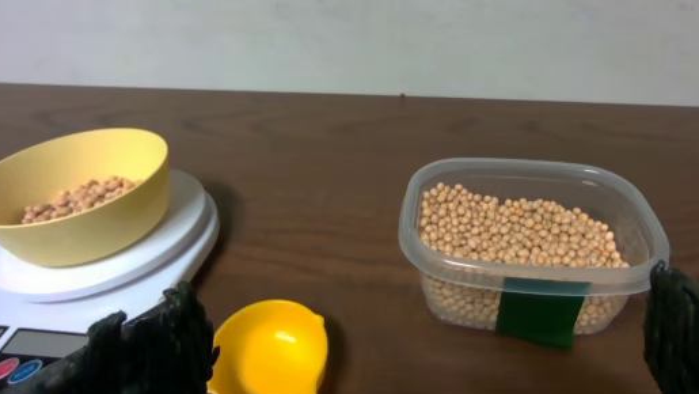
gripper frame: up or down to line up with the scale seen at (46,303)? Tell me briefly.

The gripper should go down.

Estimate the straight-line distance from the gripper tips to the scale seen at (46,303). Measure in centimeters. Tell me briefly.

30.1 centimeters away.

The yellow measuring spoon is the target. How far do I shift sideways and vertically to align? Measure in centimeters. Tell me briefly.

Roughly 8.5 centimeters to the left and 12.6 centimeters down.

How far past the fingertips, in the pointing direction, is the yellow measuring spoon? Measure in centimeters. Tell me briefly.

11.8 centimeters from the fingertips.

